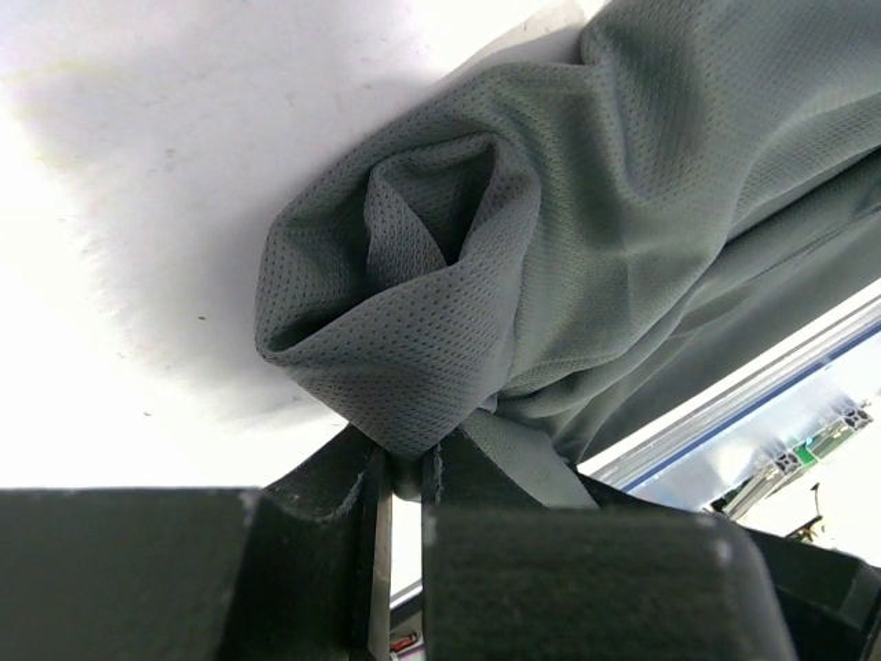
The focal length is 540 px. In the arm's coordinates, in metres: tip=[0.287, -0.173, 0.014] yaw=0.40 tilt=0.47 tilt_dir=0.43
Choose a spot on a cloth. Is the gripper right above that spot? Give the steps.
Cloth: pixel (567, 244)
Spot straight below the gripper: (407, 380)
Offset right in the picture ≈ 0.037 m
Offset up in the picture ≈ 0.045 m
Picture right, in the arm's axes = (cos(yaw), sin(yaw)) = (cos(0.40), sin(0.40)) = (0.921, 0.389)
Picture up, in the arm's axes = (-sin(yaw), cos(yaw)) = (-0.389, 0.921)
Move = offset right · picture right + offset up · picture up = 0.037 · (0.921, 0.389) + 0.045 · (-0.389, 0.921) = (0.017, 0.056) m
New position = tip + move = (0.287, -0.173) + (0.017, 0.056) = (0.304, -0.117) m
Length of the move = √(0.017² + 0.056²) = 0.059 m
Lined up (within 0.02 m)? 0.059 ≥ 0.02, so no
